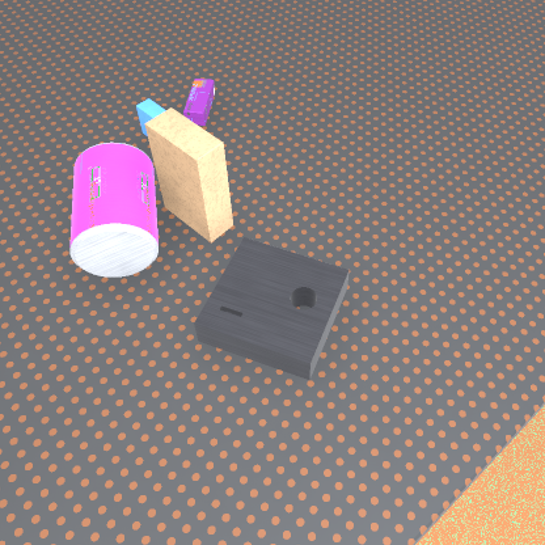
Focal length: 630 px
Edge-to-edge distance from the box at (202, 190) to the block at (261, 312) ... 0.036 m
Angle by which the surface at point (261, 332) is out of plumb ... 90°
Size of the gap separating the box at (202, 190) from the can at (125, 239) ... 0.004 m
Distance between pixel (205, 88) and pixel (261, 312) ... 0.321 m
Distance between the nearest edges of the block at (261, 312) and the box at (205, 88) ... 0.194 m
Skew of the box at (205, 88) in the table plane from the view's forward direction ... 10°
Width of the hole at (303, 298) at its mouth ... 0.023 m
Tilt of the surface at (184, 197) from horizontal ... 90°
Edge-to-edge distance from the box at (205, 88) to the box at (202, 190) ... 0.102 m
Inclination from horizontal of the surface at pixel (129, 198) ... 31°
